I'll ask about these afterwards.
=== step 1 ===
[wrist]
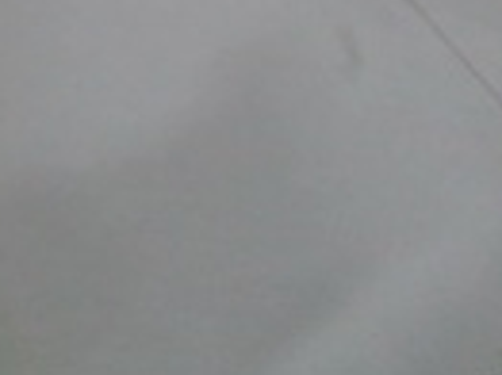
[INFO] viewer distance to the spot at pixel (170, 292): 5 inches
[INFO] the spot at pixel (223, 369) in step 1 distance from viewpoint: 5 inches
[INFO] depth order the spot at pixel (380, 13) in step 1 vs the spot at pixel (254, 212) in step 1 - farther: The spot at pixel (380, 13) in step 1
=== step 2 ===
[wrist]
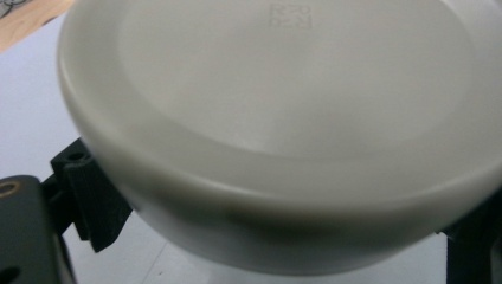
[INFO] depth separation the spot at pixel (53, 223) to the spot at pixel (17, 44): 10 inches
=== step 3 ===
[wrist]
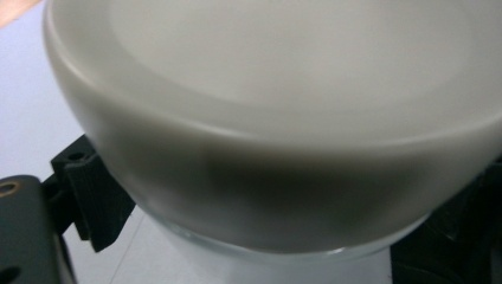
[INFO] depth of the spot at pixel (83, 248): 8 inches
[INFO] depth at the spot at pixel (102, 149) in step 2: 3 inches
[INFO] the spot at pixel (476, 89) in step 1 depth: 7 inches
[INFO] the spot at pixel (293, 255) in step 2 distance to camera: 3 inches
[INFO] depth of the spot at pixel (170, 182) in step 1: 6 inches
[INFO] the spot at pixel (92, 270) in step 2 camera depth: 7 inches
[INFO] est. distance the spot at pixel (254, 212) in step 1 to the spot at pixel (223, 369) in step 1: 1 inch
